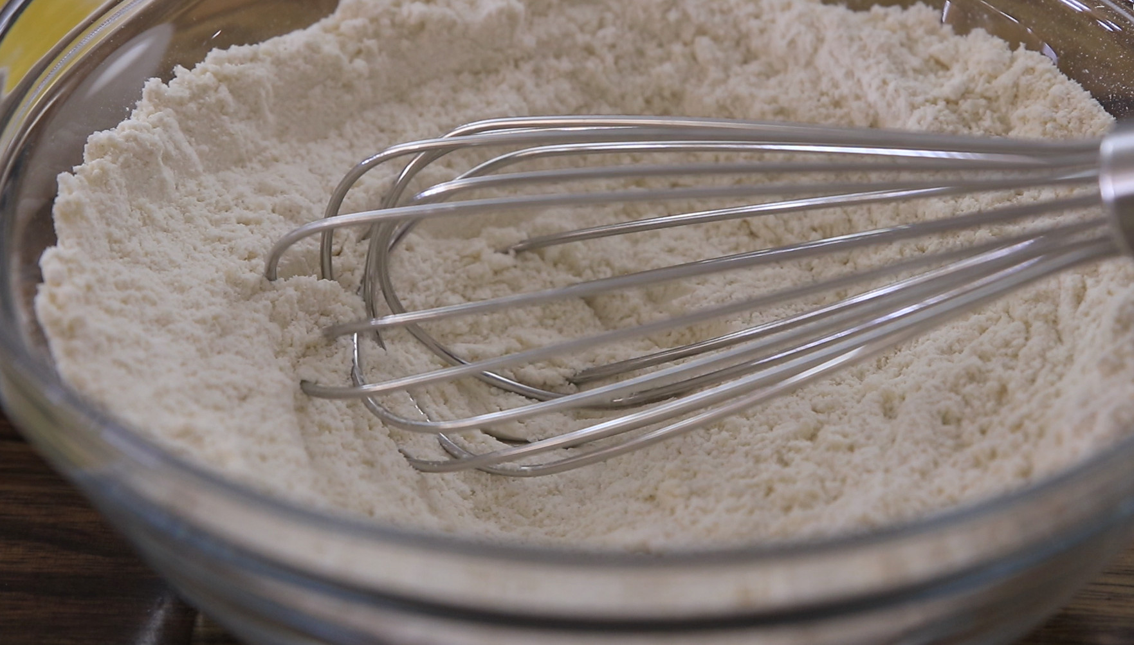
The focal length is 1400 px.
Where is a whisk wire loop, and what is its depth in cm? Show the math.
Pixel: (728, 354)
Edge pixels: (265, 272), (1129, 191)
Size in the image = √((1129 − 265)² + (272 − 191)²) = 868 px
Actual size ≈ 14.5 cm
Depth = focal length × actual size / size in the image = 1400 × 14.5 / 868 = 23.4 cm
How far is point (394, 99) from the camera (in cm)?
28.3
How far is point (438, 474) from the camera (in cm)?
24.4
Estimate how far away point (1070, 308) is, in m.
0.23
